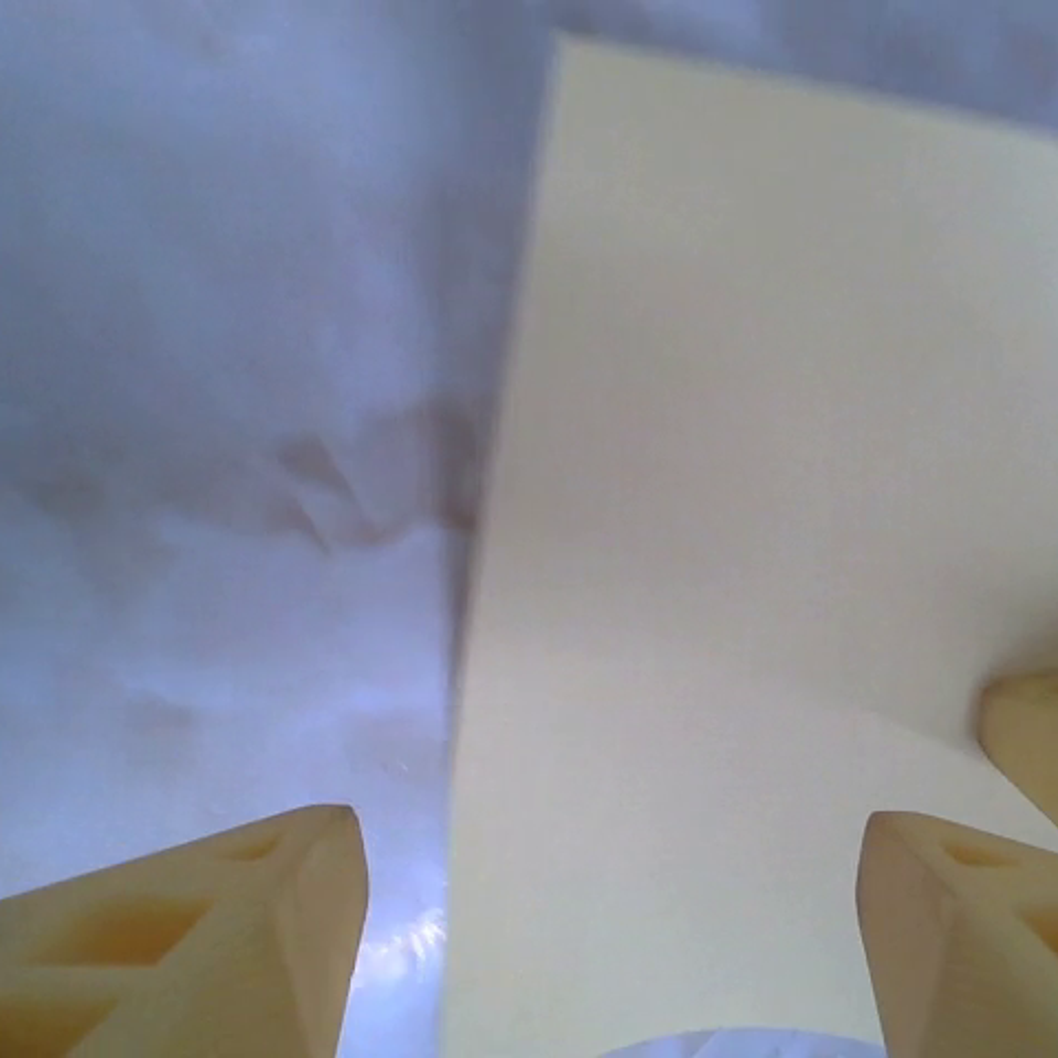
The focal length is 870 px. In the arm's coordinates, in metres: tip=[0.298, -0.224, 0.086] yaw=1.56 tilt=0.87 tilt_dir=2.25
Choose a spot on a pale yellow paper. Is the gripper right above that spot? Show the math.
Pale yellow paper: pixel (851, 446)
Where the gripper would land: (315, 748)
Gap right in the picture ~ 0.075 m
Gap up in the picture ~ 0.055 m
Picture right, in the arm's axes = (cos(yaw), sin(yaw)) = (cos(1.56), sin(1.56)) = (0.011, 1.000)
Picture up, in the arm's axes = (-sin(yaw), cos(yaw)) = (-1.000, 0.011)
Move = gap right * picture right + gap up * picture up = 0.075 * (0.011, 1.000) + 0.055 * (-1.000, 0.011) = (-0.054, 0.076) m
New position = tip + move = (0.298, -0.224) + (-0.054, 0.076) = (0.244, -0.148) m
Length of the move = sqrt((-0.054)**2 + 0.076**2) = 0.093 m
Lined up (within 0.02 m)? 0.093 >= 0.02, so no
